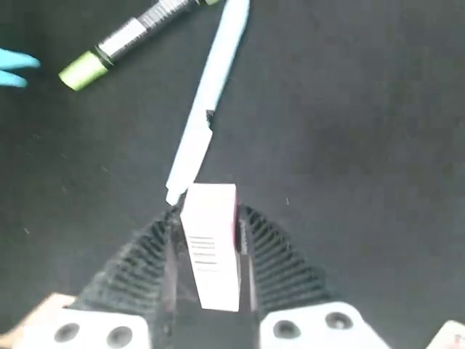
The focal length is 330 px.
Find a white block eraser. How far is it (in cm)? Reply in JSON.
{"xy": [211, 248], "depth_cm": 12.1}
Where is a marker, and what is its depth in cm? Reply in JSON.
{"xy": [124, 40], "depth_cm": 20.9}
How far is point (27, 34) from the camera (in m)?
0.206
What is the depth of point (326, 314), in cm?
7.7
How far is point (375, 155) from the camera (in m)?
0.249
